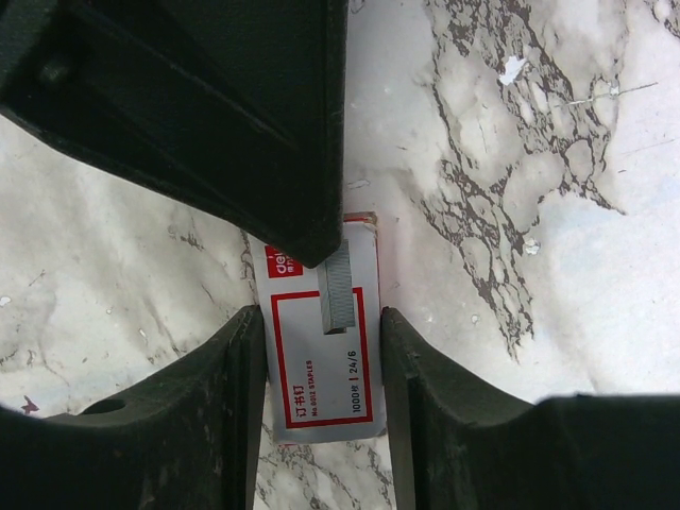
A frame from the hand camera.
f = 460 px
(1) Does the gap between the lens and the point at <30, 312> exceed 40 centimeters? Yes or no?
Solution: no
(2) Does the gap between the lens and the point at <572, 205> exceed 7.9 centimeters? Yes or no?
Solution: yes
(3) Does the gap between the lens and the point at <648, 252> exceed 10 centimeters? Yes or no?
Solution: yes
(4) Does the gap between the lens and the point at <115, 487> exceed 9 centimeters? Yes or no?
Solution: no
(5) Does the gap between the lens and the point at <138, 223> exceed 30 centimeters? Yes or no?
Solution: no
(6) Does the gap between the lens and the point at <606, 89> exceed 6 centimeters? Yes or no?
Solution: yes
